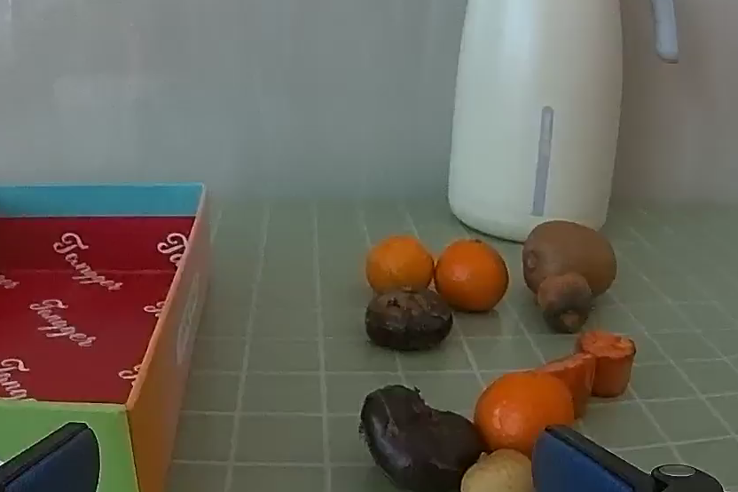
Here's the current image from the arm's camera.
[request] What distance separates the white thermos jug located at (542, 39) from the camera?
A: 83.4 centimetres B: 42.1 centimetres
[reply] B
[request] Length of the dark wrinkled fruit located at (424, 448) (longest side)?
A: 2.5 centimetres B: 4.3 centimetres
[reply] B
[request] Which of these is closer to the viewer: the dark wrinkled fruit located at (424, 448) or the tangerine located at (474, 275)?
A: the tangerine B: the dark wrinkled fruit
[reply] B
